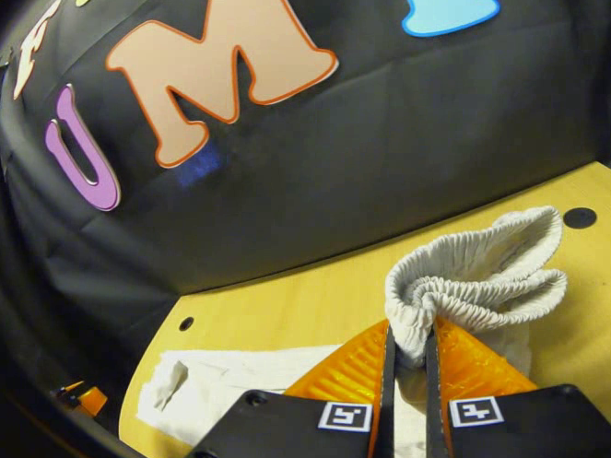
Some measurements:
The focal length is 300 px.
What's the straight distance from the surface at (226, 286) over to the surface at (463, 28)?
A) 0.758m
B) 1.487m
A

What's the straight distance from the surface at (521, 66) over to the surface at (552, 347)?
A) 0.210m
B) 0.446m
B

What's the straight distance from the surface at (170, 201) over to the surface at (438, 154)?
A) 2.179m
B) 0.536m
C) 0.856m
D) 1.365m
B

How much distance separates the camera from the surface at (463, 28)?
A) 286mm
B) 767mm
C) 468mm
A

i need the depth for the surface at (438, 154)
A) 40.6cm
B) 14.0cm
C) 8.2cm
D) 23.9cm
A

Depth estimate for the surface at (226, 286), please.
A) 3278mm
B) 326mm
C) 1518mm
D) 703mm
D

